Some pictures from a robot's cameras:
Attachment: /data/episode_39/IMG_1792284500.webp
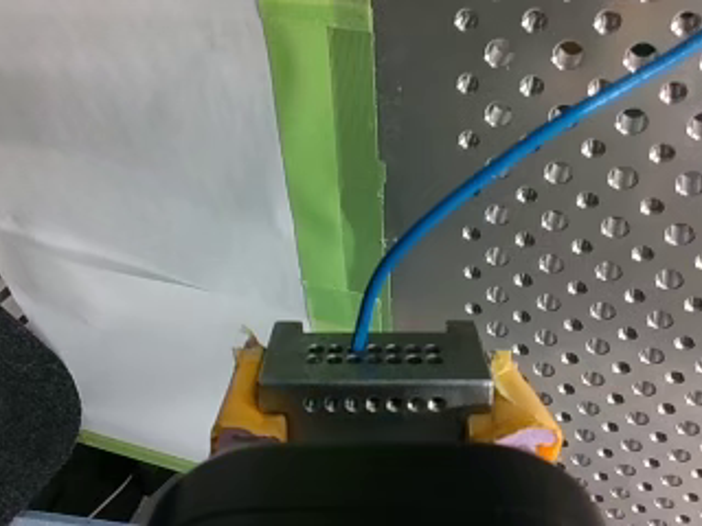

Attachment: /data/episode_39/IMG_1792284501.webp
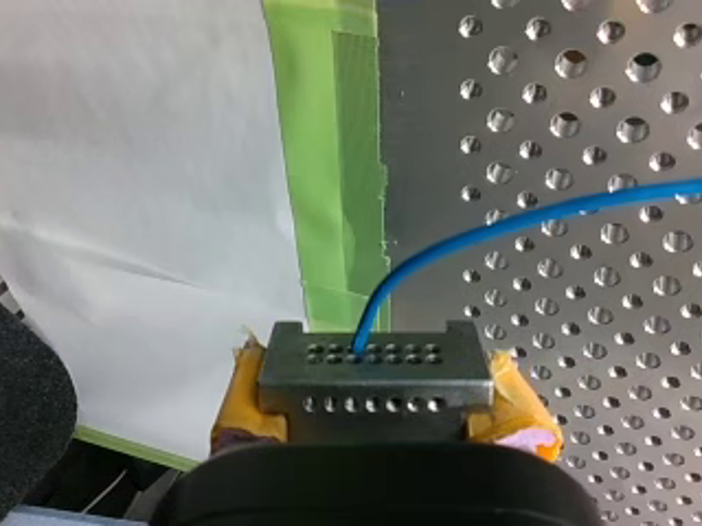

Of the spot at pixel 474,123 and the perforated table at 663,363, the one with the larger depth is the perforated table at 663,363.
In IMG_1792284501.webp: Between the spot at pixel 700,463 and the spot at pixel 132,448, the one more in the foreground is the spot at pixel 700,463.
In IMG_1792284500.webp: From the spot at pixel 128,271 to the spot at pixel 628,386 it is 27.0cm.
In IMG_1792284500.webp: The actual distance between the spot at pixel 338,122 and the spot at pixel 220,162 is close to 6.8cm.
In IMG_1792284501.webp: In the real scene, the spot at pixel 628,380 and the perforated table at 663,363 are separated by 1.8cm, point to point.
